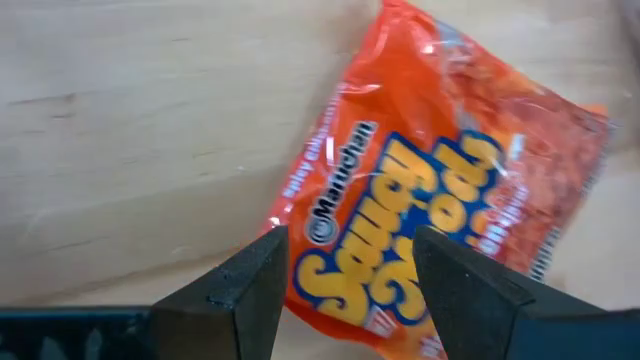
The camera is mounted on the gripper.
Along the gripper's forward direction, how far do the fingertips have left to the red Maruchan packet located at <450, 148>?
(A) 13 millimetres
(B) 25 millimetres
B
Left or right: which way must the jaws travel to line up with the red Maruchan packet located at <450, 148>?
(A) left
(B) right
B
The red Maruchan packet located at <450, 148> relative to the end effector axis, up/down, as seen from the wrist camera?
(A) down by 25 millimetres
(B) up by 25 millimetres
B
